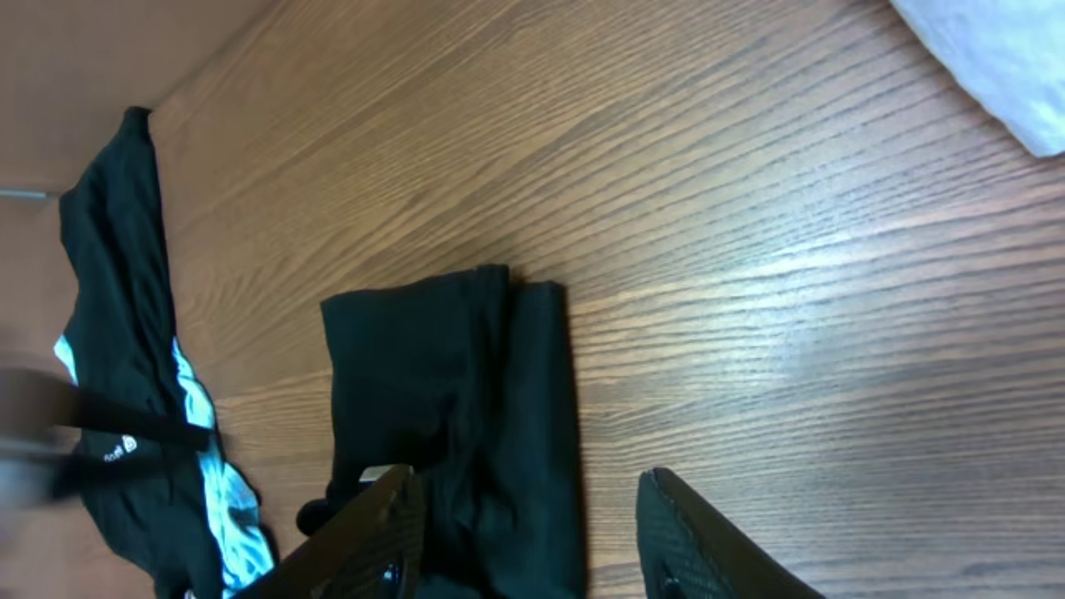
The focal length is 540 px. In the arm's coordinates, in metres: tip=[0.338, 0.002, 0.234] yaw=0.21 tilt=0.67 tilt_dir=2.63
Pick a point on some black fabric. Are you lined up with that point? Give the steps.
Black fabric: at (450, 343)
Spot straight below the gripper: (749, 357)
Gap right in the image ≈ -0.190 m
Gap up in the image ≈ 0.000 m
Image right, in the arm's axes = (cos(yaw), sin(yaw)) = (cos(0.21), sin(0.21)) = (0.978, 0.208)
Image up, in the arm's axes = (-sin(yaw), cos(yaw)) = (-0.208, 0.978)
Move = gap right × image right + gap up × image up = -0.190 × (0.978, 0.208) + 0.000 × (-0.208, 0.978) = (-0.186, -0.040) m
New position = tip + move = (0.338, 0.002) + (-0.186, -0.040) = (0.152, -0.038) m
Length of the move = √((-0.186)² + (-0.040)²) = 0.190 m
Lined up (within 0.02 m)? 0.190 ≥ 0.02, so no
